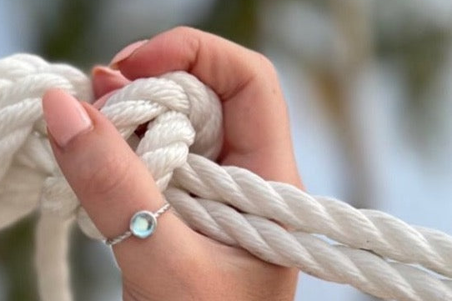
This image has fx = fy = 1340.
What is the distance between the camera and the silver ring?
36.3 cm.
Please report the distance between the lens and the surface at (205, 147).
42.0 cm.
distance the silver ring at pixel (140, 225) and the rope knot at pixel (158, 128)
4.4 cm.
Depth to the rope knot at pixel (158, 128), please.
39.7 cm.
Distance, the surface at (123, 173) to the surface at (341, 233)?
6.8 cm.
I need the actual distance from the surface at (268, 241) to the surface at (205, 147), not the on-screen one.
4.6 cm.
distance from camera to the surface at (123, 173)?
36.2 cm.
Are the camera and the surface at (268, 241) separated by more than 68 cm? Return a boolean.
False
